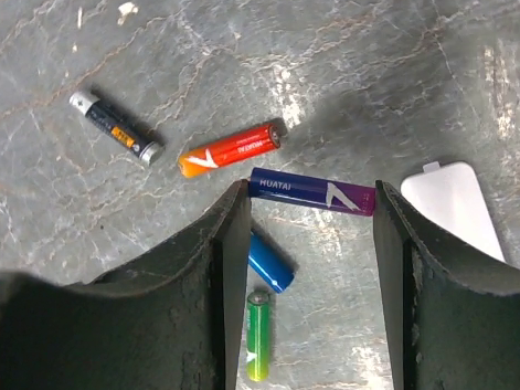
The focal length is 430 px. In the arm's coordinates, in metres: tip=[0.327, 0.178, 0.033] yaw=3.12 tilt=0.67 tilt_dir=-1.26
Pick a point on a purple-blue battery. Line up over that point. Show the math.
Purple-blue battery: pixel (300, 191)
Spot straight below the gripper: (312, 193)
Error right in the picture ≈ -0.002 m
Error up in the picture ≈ 0.002 m
Picture right, in the arm's axes = (cos(yaw), sin(yaw)) = (cos(3.12), sin(3.12)) = (-1.000, 0.022)
Picture up, in the arm's axes = (-sin(yaw), cos(yaw)) = (-0.022, -1.000)
Move = error right × picture right + error up × picture up = -0.002 × (-1.000, 0.022) + 0.002 × (-0.022, -1.000) = (0.002, -0.002) m
Target = tip + move = (0.327, 0.178) + (0.002, -0.002) = (0.329, 0.176) m
Length of the move = √(0.002² + (-0.002)²) = 0.003 m
Lined up before the move (within 0.02 m)? 0.003 < 0.02, so yes
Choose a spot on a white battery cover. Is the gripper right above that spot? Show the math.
White battery cover: pixel (454, 210)
Spot straight below the gripper: (312, 193)
Error right in the picture ≈ 0.049 m
Error up in the picture ≈ -0.011 m
Picture right, in the arm's axes = (cos(yaw), sin(yaw)) = (cos(3.12), sin(3.12)) = (-1.000, 0.022)
Picture up, in the arm's axes = (-sin(yaw), cos(yaw)) = (-0.022, -1.000)
Move = error right × picture right + error up × picture up = 0.049 × (-1.000, 0.022) + (-0.011) × (-0.022, -1.000) = (-0.049, 0.012) m
Target = tip + move = (0.327, 0.178) + (-0.049, 0.012) = (0.278, 0.190) m
Length of the move = √((-0.049)² + 0.012²) = 0.050 m
Lined up (within 0.02 m)? 0.050 ≥ 0.02, so no
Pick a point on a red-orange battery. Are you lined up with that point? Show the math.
Red-orange battery: pixel (231, 147)
Spot straight below the gripper: (312, 193)
Error right in the picture ≈ -0.035 m
Error up in the picture ≈ 0.011 m
Picture right, in the arm's axes = (cos(yaw), sin(yaw)) = (cos(3.12), sin(3.12)) = (-1.000, 0.022)
Picture up, in the arm's axes = (-sin(yaw), cos(yaw)) = (-0.022, -1.000)
Move = error right × picture right + error up × picture up = -0.035 × (-1.000, 0.022) + 0.011 × (-0.022, -1.000) = (0.035, -0.012) m
Target = tip + move = (0.327, 0.178) + (0.035, -0.012) = (0.362, 0.166) m
Length of the move = √(0.035² + (-0.012)²) = 0.037 m
Lined up (within 0.02 m)? 0.037 ≥ 0.02, so no
